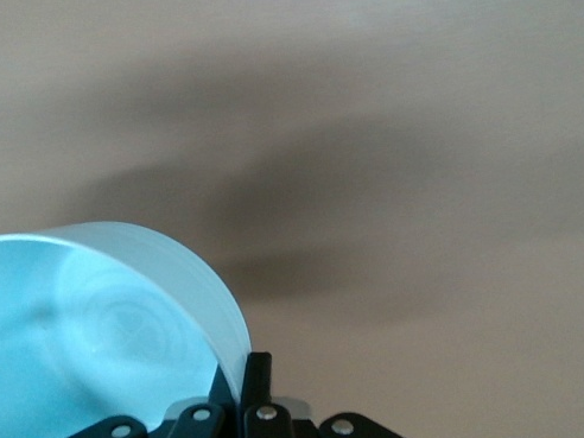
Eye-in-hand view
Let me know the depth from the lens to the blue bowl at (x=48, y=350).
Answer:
around 0.173 m
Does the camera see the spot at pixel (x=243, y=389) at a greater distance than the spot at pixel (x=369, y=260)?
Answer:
no
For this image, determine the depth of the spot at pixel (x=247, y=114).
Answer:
around 0.229 m
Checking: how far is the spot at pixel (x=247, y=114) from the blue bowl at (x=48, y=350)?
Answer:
around 0.137 m
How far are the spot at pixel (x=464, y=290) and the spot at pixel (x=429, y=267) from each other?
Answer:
around 0.025 m
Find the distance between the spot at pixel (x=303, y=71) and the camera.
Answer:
around 0.220 m
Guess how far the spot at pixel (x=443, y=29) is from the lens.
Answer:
around 0.211 m
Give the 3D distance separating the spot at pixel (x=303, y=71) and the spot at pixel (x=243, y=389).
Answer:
around 0.150 m
